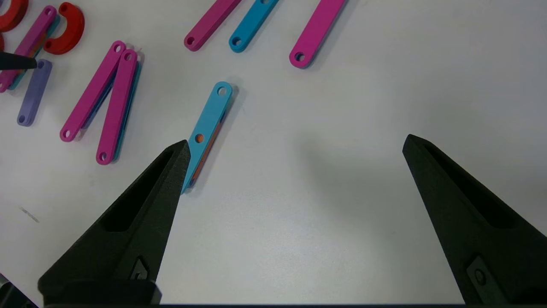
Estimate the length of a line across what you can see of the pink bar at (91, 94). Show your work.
True span ≈ 12.9 cm
Endpoints: (64, 141), (122, 43)
Apparent span = √((122 − 64)² + (141 − 43)²) = 114 px
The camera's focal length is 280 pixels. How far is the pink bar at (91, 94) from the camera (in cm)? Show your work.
Depth = focal length × true span ÷ apparent span = 280 × 12.9 ÷ 114 = 31.7 cm
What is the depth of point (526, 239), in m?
0.07
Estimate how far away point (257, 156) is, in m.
0.26
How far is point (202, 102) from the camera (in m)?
0.28
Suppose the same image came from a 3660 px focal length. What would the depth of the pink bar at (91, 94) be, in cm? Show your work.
Depth = focal length × true span ÷ apparent span = 3660 × 12.9 ÷ 114 = 414.2 cm
